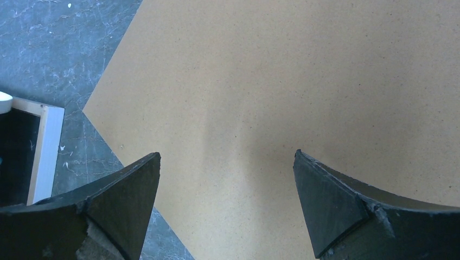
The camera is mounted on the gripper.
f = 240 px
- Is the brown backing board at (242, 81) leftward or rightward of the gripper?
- Right
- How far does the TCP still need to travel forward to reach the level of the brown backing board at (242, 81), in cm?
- Around 8 cm
